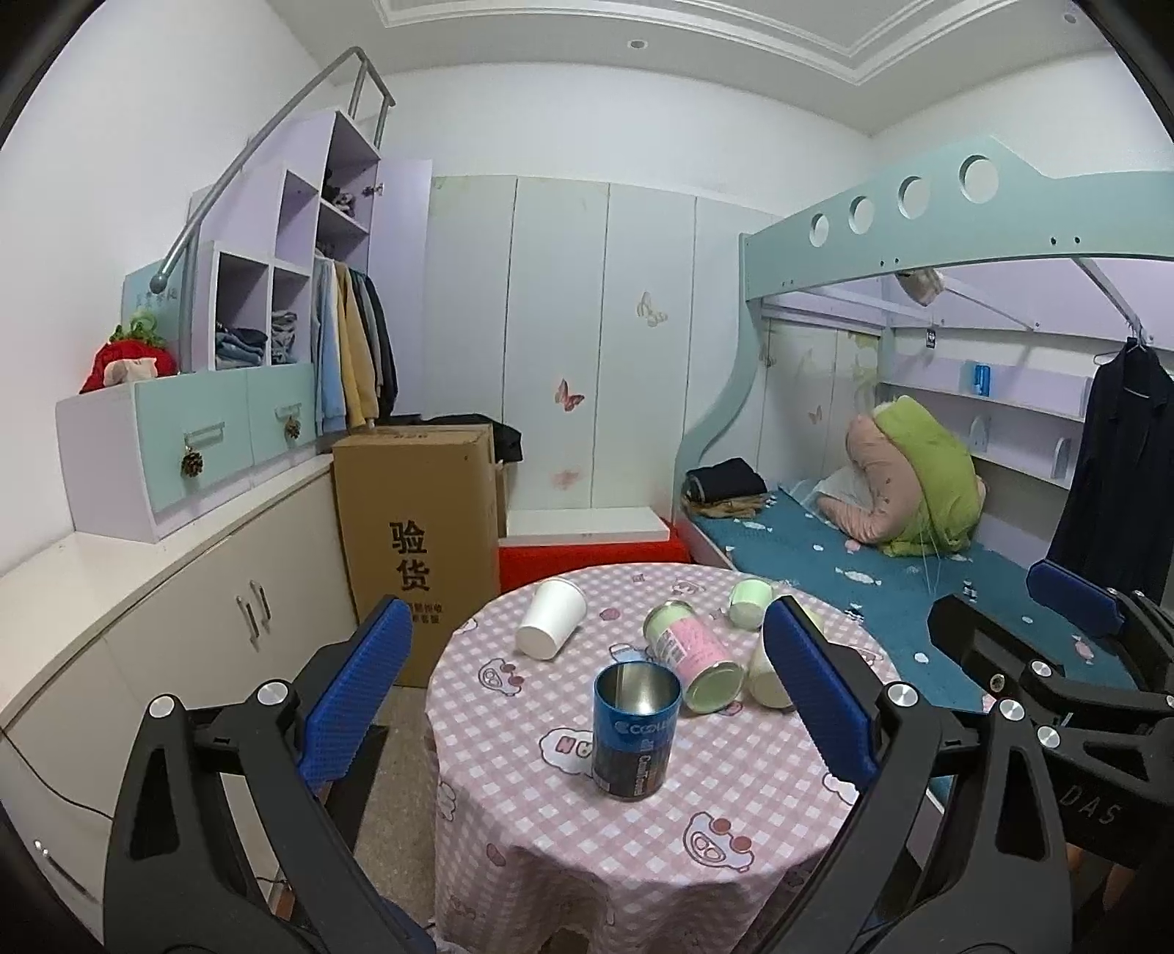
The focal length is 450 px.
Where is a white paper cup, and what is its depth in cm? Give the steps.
Pixel: (556, 610)
Edges: (528, 608), (573, 630)
Apparent size = √((573 - 528)² + (630 - 608)²) = 50 px
True size ≈ 6.0 cm
Distance from the camera = focal length × true size / apparent size = 450 × 6.0 / 50 = 54.0 cm
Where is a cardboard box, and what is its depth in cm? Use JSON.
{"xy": [417, 492], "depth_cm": 116.6}
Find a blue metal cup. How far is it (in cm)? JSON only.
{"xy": [637, 697], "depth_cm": 31.4}
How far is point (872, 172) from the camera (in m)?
1.81
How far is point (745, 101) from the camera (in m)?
1.65
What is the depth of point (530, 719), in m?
0.40
